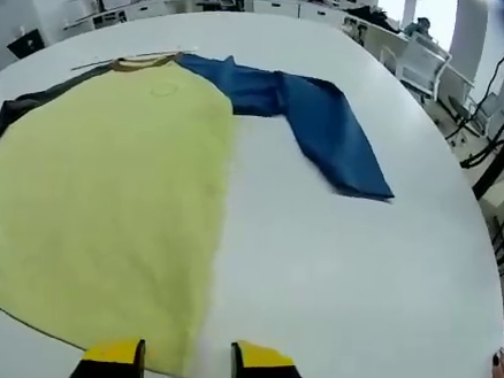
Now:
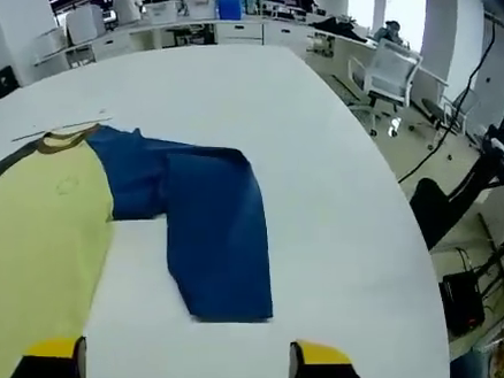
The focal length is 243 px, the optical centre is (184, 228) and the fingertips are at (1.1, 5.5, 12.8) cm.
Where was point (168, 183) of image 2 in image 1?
[285, 92]
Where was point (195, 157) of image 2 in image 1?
[301, 80]
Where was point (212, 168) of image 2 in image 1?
[316, 90]
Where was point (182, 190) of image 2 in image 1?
[299, 99]
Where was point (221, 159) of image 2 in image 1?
[318, 87]
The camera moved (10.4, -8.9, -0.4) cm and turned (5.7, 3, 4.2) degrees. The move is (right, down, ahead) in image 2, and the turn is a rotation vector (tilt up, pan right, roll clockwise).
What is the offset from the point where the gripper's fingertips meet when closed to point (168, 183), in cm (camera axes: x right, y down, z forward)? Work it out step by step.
In image 1: (285, 92)
Lens distortion: too large to triangulate
Depth by eye ≈ 25.0 cm
Right of the camera = (x - centre x) * depth / focal length = (168 - 184) * 25.0 / 243 = -1.6 cm
Down from the camera = (y - centre y) * depth / focal length = (183 - 228) * 25.0 / 243 = -4.6 cm
Offset = (right, down, depth) - fingertips = (-1.6, -4.6, 25.0) - (1.1, 5.5, 12.8) = (-2.7, -10.1, 12.2) cm
Between the fingers? no
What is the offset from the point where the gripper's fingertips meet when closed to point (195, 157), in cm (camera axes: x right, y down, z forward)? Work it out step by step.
In image 1: (301, 80)
Lens distortion: too large to triangulate
Depth by eye ≈ 26.0 cm
Right of the camera ≈ 1.2 cm
Down from the camera ≈ -7.8 cm
Offset = (right, down, depth) - fingertips = (1.2, -7.8, 26.0) - (1.1, 5.5, 12.8) = (0.1, -13.3, 13.2) cm
Between the fingers? no
